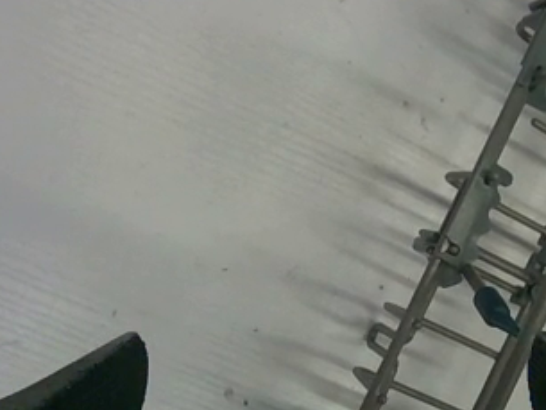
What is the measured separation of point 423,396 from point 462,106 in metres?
0.137

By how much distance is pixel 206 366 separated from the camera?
319mm

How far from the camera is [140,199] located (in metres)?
0.315

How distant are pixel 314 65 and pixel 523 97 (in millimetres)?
105

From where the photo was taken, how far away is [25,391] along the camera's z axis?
11.4 cm

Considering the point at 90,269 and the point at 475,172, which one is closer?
the point at 475,172

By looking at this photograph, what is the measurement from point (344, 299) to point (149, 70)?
0.436ft

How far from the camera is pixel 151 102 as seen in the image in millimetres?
314

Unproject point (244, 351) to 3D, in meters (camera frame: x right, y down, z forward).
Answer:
(-0.013, 0.067, 0.320)

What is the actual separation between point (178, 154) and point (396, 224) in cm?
10.4

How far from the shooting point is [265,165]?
12.57 inches

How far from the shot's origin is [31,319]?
312 millimetres

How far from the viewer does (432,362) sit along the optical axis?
0.325m

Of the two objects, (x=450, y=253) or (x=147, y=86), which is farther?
(x=147, y=86)

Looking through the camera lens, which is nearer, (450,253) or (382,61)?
(450,253)

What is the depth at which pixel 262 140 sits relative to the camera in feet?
1.046

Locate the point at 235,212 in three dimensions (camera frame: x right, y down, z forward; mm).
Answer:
(-16, 4, 319)
